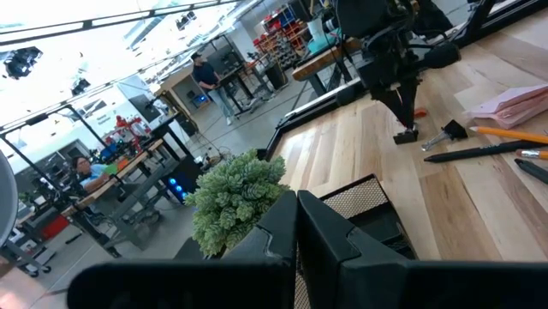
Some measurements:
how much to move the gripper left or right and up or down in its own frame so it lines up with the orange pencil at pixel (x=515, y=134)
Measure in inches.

Right by 10.1 inches, down by 1.0 inches

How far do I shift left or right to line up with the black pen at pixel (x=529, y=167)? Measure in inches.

Right by 9.3 inches

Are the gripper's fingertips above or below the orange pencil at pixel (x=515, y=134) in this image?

Below

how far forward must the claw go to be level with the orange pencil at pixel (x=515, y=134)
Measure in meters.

0.201 meters

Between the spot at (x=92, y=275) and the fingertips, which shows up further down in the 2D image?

The spot at (x=92, y=275)

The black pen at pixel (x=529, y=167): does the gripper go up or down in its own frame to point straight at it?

Down

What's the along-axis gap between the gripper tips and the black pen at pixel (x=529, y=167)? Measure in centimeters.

15.2 centimeters

